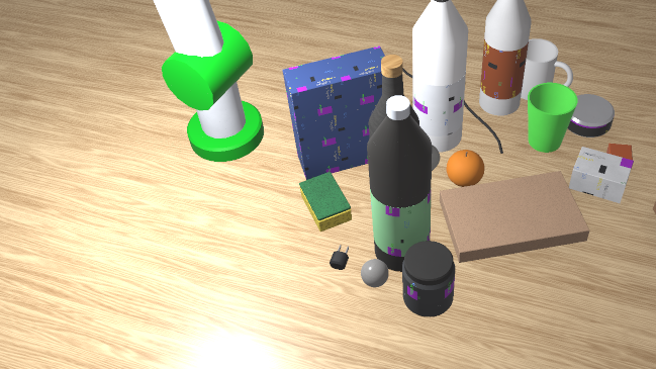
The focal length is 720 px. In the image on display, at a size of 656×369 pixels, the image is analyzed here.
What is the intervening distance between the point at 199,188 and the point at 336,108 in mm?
294

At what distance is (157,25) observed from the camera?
160.9 cm

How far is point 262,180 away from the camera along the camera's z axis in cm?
126.6

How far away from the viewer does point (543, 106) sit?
4.092 feet

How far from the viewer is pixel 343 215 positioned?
1168 millimetres

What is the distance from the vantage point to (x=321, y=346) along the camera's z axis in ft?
3.41

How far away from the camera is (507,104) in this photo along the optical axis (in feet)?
4.26

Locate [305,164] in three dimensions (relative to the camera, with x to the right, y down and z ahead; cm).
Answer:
(-3.8, -3.5, 122.7)

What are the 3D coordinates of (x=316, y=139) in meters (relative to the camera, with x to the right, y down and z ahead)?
(-0.018, -0.076, 1.191)

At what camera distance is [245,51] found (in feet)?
3.99

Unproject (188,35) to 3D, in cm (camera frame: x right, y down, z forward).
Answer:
(-22.0, -23.5, 113.7)

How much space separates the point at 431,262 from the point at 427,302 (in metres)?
0.06

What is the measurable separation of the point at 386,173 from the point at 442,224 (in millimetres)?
254

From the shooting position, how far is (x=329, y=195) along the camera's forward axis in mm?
1181

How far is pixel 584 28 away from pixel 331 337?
869 mm

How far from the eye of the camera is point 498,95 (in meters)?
1.28
